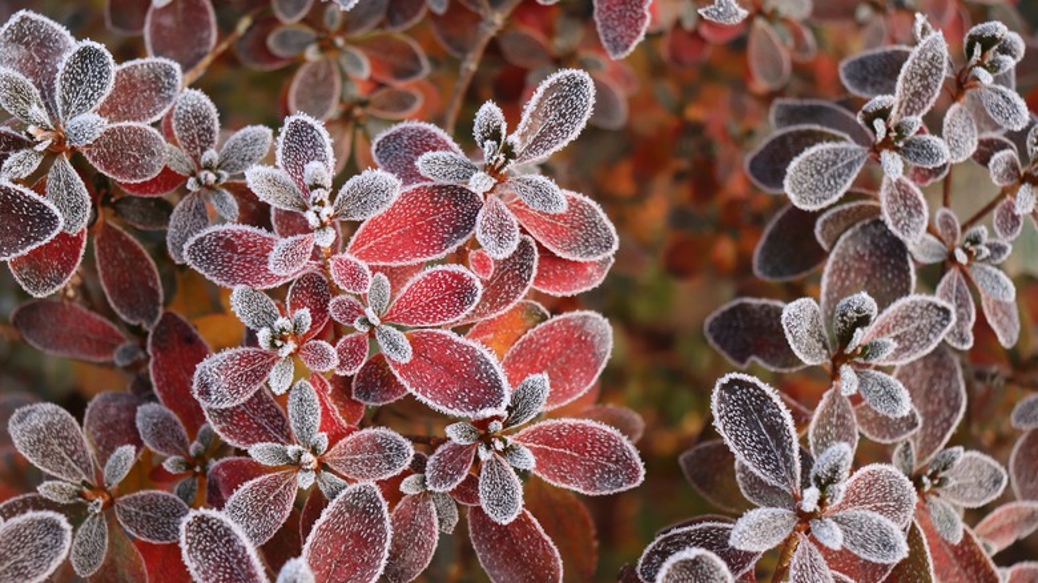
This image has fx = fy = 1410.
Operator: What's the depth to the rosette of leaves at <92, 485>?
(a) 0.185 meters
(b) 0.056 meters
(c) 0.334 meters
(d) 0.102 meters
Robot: c
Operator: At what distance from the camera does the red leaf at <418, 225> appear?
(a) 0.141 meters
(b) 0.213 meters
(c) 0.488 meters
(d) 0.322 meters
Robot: d
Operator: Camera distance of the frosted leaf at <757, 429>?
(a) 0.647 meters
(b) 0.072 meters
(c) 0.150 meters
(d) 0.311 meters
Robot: d
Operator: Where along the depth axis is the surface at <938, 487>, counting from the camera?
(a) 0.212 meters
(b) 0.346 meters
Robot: b
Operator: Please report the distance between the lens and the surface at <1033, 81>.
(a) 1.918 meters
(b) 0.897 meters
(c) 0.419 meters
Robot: c
